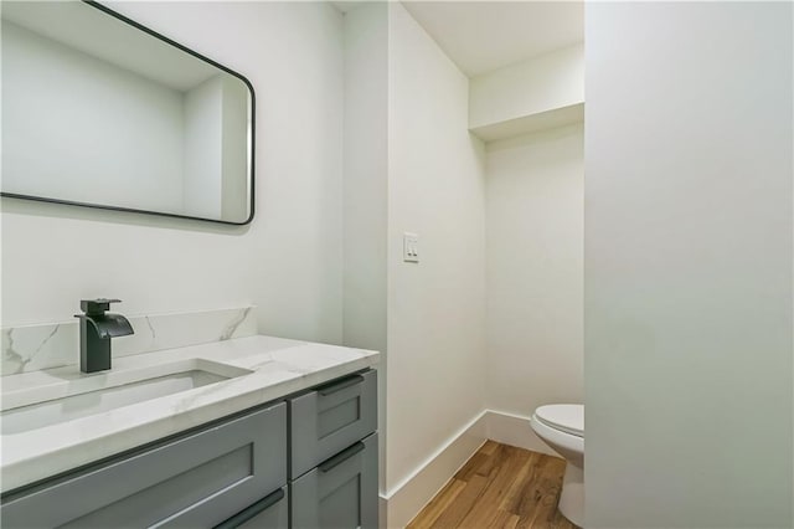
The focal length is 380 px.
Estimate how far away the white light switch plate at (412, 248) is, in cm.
178.3
